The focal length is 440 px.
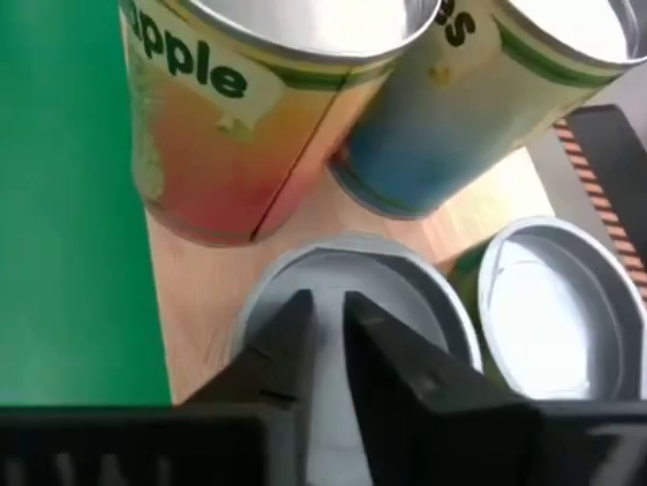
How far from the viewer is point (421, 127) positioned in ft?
0.486

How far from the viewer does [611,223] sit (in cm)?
168.6

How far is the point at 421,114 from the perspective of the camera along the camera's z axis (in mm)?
145

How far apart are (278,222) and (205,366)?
55mm

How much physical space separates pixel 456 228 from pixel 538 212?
55 mm

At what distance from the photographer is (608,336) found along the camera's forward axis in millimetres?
140

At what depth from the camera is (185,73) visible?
0.088 meters

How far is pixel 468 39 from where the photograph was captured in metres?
0.119

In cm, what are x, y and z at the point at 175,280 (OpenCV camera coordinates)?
(-5.0, 1.3, 14.6)

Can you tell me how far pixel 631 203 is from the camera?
177.5cm

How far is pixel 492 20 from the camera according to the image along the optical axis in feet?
0.368

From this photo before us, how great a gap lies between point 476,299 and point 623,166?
2.101 m

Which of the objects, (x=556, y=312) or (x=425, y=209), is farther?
(x=425, y=209)

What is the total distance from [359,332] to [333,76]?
50 mm

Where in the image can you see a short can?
(352, 289)

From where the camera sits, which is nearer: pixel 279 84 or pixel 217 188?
pixel 279 84

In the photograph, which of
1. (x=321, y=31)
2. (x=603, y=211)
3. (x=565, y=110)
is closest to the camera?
(x=321, y=31)

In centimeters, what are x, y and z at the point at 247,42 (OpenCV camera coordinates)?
(-1.3, -3.5, 7.6)
